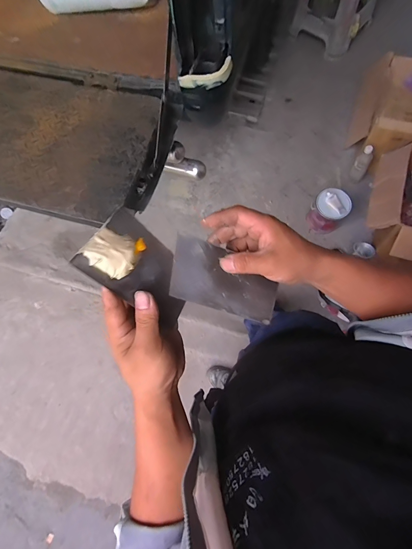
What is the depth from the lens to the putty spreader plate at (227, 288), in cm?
34.3
